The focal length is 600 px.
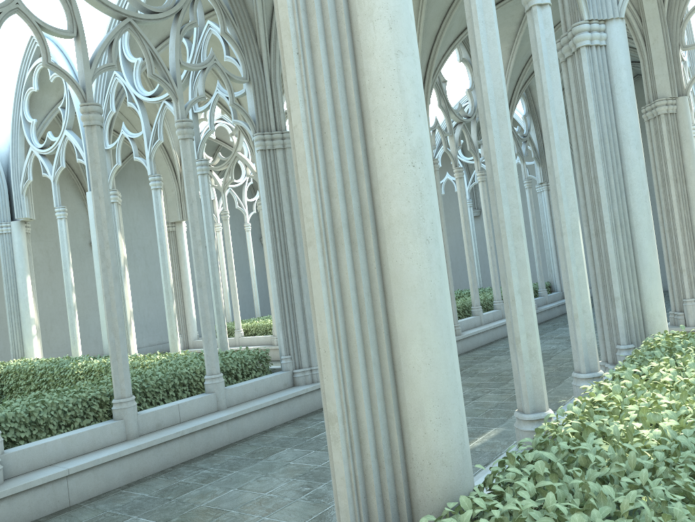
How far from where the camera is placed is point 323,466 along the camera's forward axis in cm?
589

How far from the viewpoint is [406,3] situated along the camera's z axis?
239 centimetres

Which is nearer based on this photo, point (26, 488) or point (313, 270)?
point (313, 270)

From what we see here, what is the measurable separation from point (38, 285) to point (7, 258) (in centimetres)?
506

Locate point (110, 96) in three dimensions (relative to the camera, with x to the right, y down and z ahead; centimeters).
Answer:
(-447, -311, 1137)

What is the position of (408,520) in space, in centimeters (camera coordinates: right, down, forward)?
(24, 100, 232)

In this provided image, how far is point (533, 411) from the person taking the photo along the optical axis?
12.5ft

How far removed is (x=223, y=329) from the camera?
9931mm

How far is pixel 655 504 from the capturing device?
212 centimetres

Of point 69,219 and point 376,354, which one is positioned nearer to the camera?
point 376,354

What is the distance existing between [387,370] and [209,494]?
3.85m

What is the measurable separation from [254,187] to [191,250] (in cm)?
454

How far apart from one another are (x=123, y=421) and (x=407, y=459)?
503 centimetres

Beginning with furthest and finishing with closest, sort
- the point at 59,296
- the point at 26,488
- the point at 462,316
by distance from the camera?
the point at 59,296 > the point at 462,316 > the point at 26,488

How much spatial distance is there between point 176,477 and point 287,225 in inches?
154

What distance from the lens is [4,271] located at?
1382 centimetres

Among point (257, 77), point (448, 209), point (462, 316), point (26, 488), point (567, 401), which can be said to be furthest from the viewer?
point (448, 209)

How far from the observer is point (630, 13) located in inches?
395

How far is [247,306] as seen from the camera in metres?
25.4

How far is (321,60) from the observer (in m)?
2.33

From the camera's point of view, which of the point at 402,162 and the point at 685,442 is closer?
the point at 402,162

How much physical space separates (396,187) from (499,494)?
1.29 m

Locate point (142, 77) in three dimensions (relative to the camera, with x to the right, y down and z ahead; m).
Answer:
(-5.27, -4.71, 15.44)
